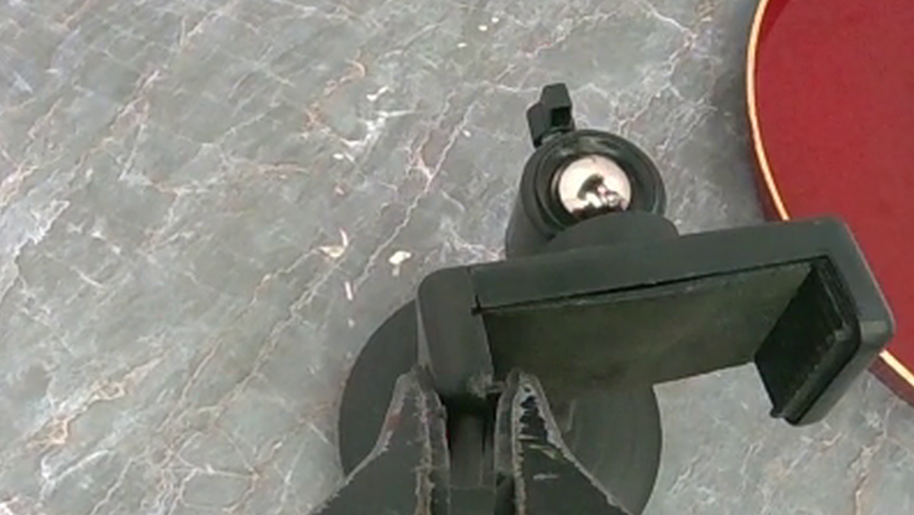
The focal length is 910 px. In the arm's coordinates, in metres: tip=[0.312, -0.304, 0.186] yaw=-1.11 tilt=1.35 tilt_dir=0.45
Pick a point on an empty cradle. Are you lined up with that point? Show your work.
Empty cradle: at (652, 301)
Going straight down, the gripper lands at: (480, 397)
Error right in the image ~ 0.026 m
Error up in the image ~ 0.009 m
Image right, in the arm's axes = (cos(yaw), sin(yaw)) = (cos(-1.11), sin(-1.11)) = (0.445, -0.896)
Image up, in the arm's axes = (-sin(yaw), cos(yaw)) = (0.896, 0.445)
Move = error right * image right + error up * image up = 0.026 * (0.445, -0.896) + 0.009 * (0.896, 0.445) = (0.020, -0.019) m
Goal = tip + move = (0.312, -0.304) + (0.020, -0.019) = (0.332, -0.323) m
Length of the move = sqrt(0.020**2 + (-0.019)**2) = 0.028 m
Lined up (within 0.02 m)? 0.028 >= 0.02, so no
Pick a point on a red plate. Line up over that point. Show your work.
Red plate: at (896, 75)
Going straight down, the gripper lands at: (480, 397)
Error right in the image ~ 0.195 m
Error up in the image ~ 0.215 m
Image right, in the arm's axes = (cos(yaw), sin(yaw)) = (cos(-1.11), sin(-1.11)) = (0.445, -0.896)
Image up, in the arm's axes = (-sin(yaw), cos(yaw)) = (0.896, 0.445)
Move = error right * image right + error up * image up = 0.195 * (0.445, -0.896) + 0.215 * (0.896, 0.445) = (0.279, -0.079) m
Goal = tip + move = (0.312, -0.304) + (0.279, -0.079) = (0.591, -0.383) m
Length of the move = sqrt(0.279**2 + (-0.079)**2) = 0.290 m
Lined up already (within 0.02 m)? 0.290 >= 0.02, so no
